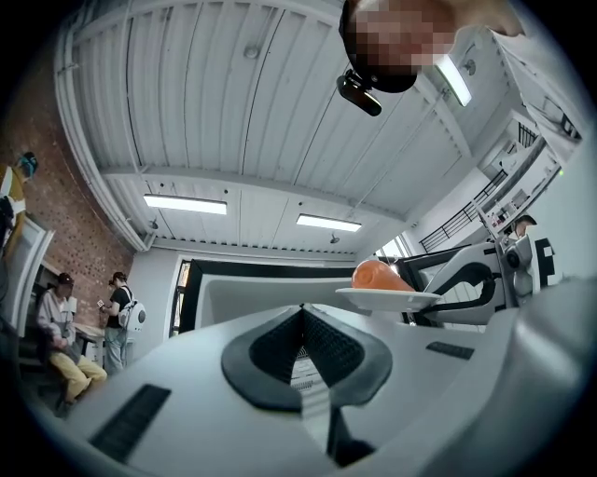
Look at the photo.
pixel 339,231 farther than pixel 312,111 by - 6.5 feet
pixel 279,246 farther than pixel 215,130 by - 7.3 feet
pixel 236,258 farther than pixel 340,215 by - 1.5 feet
pixel 354,229 depth value - 8.0 feet
